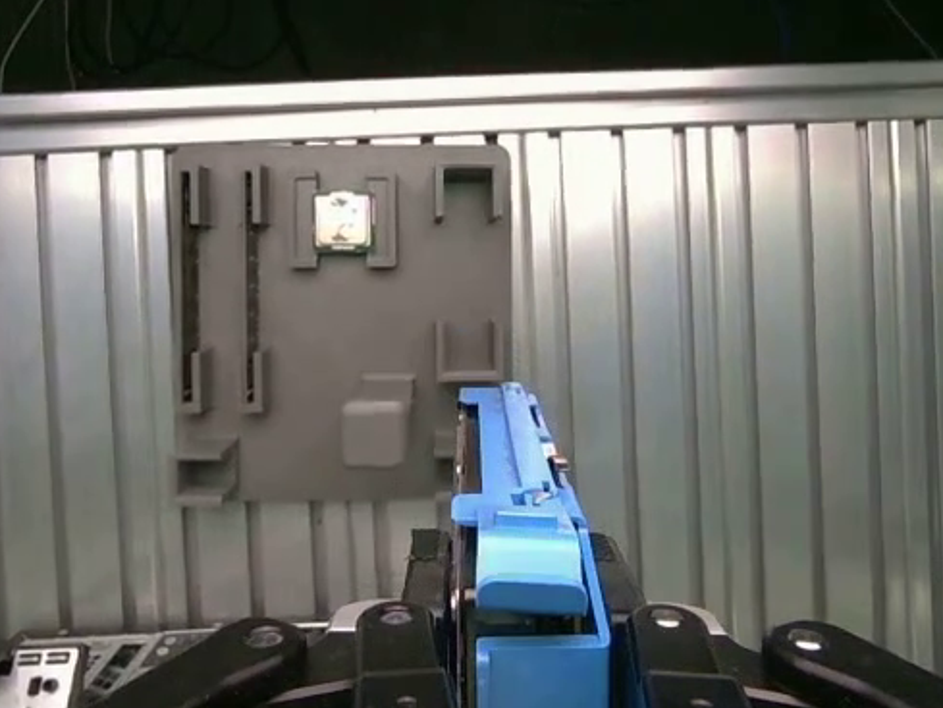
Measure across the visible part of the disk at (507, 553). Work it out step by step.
Physical span ≈ 2.5 cm
Edges: (452, 553), (594, 553)
Span in the image = 594 - 452 = 142 px
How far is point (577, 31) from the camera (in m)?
1.312
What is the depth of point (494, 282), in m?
0.470
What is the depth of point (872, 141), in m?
0.484
